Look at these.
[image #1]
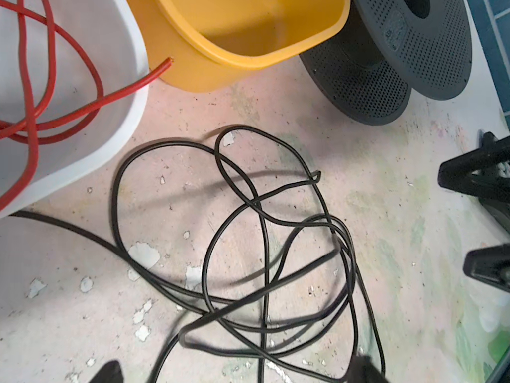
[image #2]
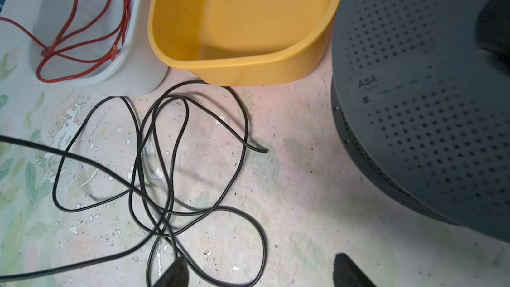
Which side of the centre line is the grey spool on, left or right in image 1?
Right
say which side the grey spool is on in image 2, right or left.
Right
